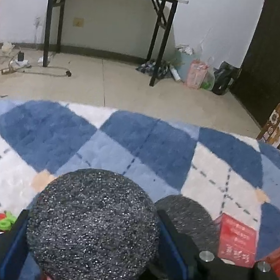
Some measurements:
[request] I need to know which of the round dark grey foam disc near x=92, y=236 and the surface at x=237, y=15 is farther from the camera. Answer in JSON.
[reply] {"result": "surface at x=237, y=15"}
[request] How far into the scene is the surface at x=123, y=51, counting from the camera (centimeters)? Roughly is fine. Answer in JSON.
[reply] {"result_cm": 183}
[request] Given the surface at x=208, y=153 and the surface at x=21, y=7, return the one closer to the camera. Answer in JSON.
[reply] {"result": "surface at x=208, y=153"}
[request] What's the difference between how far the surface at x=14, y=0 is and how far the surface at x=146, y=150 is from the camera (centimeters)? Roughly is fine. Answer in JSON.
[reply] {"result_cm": 102}
